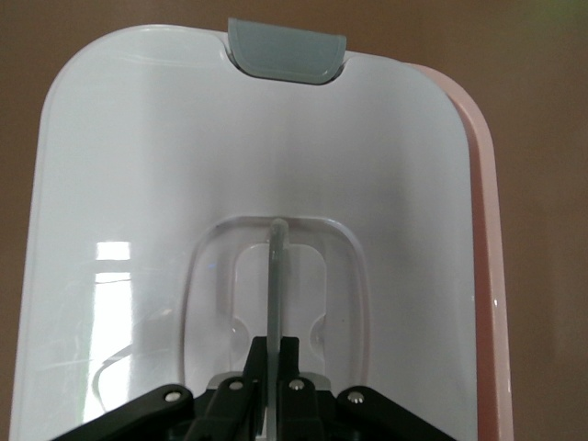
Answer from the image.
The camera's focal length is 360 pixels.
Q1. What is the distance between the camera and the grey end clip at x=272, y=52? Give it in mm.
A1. 202

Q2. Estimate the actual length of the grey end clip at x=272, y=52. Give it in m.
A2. 0.065

